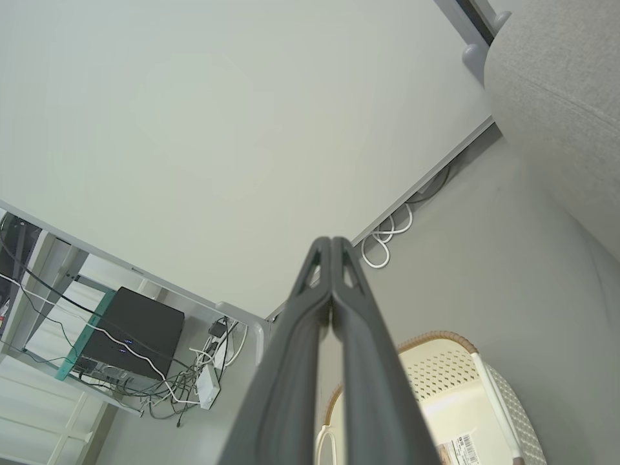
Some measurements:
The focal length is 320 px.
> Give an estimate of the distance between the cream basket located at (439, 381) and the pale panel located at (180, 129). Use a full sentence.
The 3D distance between the cream basket located at (439, 381) and the pale panel located at (180, 129) comes to 28 in.
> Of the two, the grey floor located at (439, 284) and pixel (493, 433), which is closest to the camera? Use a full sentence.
Of the grey floor located at (439, 284) and pixel (493, 433), the shallower in depth is pixel (493, 433).
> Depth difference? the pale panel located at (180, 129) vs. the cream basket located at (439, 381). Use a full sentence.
The depth gap between the cream basket located at (439, 381) and the farther pale panel located at (180, 129) is 8 in.
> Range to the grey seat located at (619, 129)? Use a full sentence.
Along the camera's viewing axis, the grey seat located at (619, 129) is 8 in out.
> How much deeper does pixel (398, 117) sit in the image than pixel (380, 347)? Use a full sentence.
With pixel (380, 347) set to zero depth, pixel (398, 117) sits at 25 in.
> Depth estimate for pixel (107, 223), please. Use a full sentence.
Pixel (107, 223) lies at roughly 33 in from the camera.
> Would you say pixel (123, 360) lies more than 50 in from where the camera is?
Yep
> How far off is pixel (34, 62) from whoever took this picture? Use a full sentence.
Pixel (34, 62) is at a depth of 24 in.
